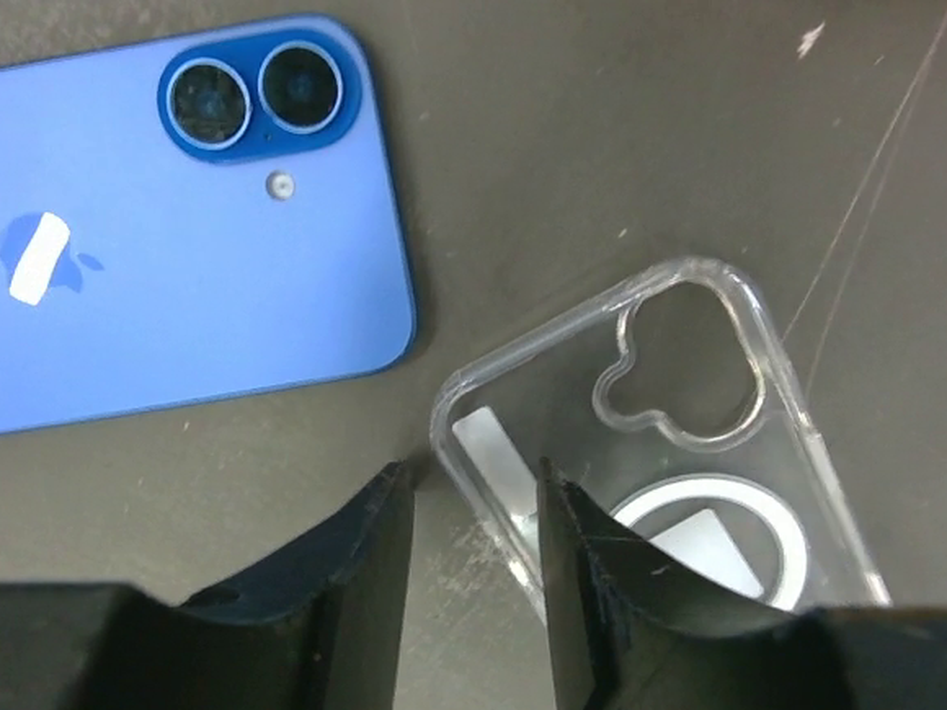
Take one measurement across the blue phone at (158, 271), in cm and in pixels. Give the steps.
Physical span ≈ 7.1 cm
Edge pixels: (121, 48), (180, 402)
Span in the image = √((180 − 121)² + (402 − 48)²) = 359 px
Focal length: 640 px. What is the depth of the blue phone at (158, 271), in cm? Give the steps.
Distance = focal length × physical span / span in the image = 640 × 7.1 / 359 = 12.7 cm
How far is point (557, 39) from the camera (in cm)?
12.7
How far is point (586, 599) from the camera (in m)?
0.080
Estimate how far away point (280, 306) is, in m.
0.135
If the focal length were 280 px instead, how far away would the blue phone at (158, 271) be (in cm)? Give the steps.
Distance = focal length × physical span / span in the image = 280 × 7.1 / 359 = 5.5 cm
